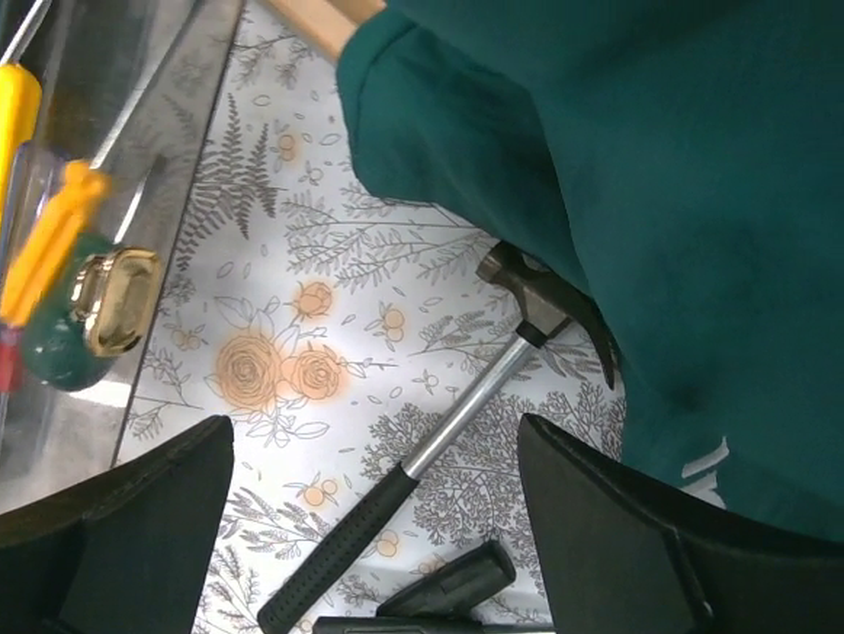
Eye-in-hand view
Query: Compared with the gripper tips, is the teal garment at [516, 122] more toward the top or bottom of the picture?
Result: top
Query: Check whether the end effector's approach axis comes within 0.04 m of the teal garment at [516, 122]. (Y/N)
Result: N
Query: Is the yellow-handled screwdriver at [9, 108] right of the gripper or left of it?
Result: left
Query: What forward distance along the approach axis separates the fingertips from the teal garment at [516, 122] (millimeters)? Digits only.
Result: 125
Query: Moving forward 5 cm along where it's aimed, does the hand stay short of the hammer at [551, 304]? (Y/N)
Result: Y
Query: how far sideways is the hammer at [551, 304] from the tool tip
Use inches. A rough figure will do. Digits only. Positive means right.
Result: +3
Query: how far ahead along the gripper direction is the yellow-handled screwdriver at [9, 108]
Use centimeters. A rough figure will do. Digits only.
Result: 14
